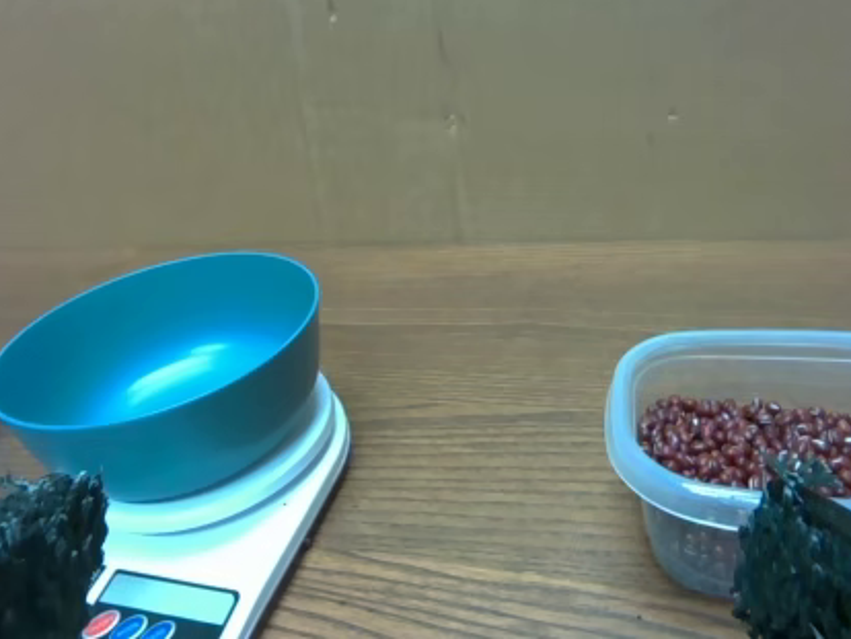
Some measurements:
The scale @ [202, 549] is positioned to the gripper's left.
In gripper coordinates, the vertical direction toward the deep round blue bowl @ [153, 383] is down.
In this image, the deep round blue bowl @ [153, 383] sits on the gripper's left.
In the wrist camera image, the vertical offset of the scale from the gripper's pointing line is 17.7 cm down.
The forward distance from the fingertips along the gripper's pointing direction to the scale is 15.3 cm.
